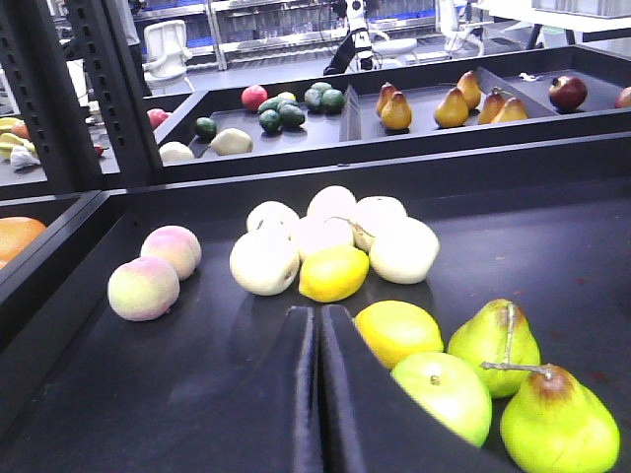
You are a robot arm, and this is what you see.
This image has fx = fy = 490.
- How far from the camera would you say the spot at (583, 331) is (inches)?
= 19.3
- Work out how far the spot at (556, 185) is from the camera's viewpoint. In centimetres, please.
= 79.8
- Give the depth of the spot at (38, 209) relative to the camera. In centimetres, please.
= 85.0
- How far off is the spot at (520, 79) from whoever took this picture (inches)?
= 57.8
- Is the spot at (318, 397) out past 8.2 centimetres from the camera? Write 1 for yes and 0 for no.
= 1
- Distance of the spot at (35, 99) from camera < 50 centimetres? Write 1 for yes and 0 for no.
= 0
